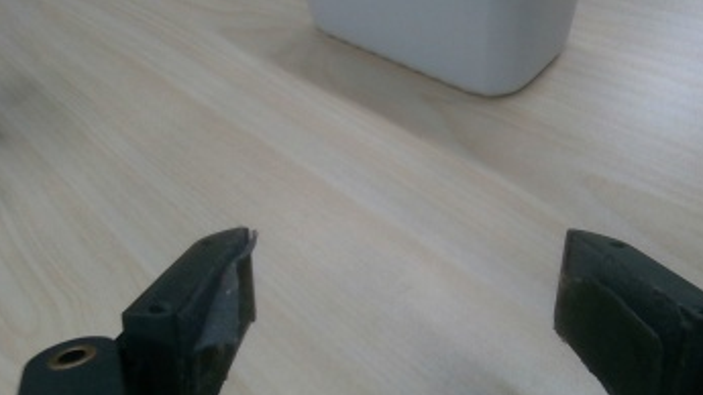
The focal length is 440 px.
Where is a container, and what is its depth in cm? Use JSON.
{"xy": [449, 27], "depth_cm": 19.6}
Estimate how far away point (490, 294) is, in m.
0.16
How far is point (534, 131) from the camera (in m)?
0.20
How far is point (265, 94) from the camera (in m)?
0.25
